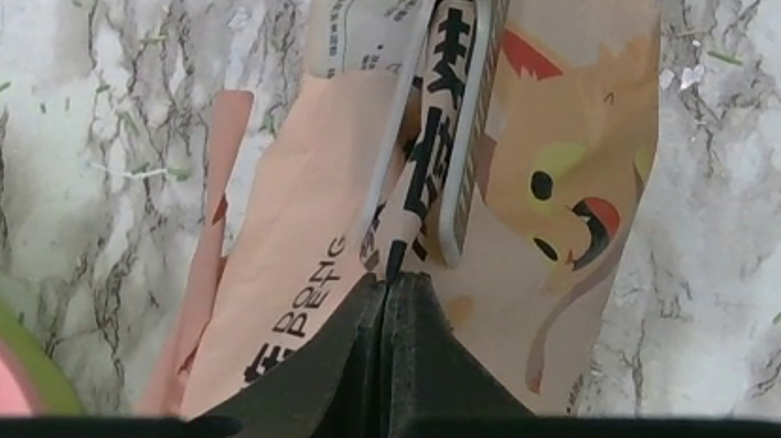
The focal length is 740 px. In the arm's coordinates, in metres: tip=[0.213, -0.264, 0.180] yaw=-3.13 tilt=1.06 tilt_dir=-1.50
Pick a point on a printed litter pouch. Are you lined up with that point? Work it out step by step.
Printed litter pouch: pixel (573, 123)
Spot straight below the gripper: (447, 314)
Gap right in the picture: about 0.044 m
Gap up in the picture: about 0.050 m
Picture right, in the arm's axes = (cos(yaw), sin(yaw)) = (cos(-3.13), sin(-3.13)) = (-1.000, -0.012)
Picture up, in the arm's axes = (-sin(yaw), cos(yaw)) = (0.012, -1.000)
Move = gap right * picture right + gap up * picture up = 0.044 * (-1.000, -0.012) + 0.050 * (0.012, -1.000) = (-0.043, -0.051) m
Target = tip + move = (0.213, -0.264) + (-0.043, -0.051) = (0.170, -0.315) m
Distance to move = sqrt((-0.043)^2 + (-0.051)^2) = 0.067 m
Lined up (within 0.02 m)? 0.067 >= 0.02, so no
